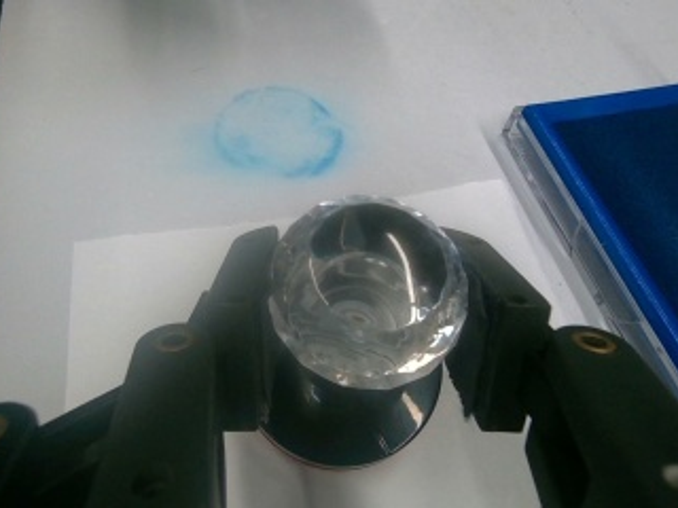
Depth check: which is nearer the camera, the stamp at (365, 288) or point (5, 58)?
The stamp at (365, 288) is closer to the camera.
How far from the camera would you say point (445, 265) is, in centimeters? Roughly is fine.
Estimated at 8cm.
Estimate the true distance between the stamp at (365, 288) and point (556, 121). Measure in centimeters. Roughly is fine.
Estimated: 13cm.
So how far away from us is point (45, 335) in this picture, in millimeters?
128mm from the camera.
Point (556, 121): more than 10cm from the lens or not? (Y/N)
Y
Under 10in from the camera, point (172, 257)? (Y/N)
Y
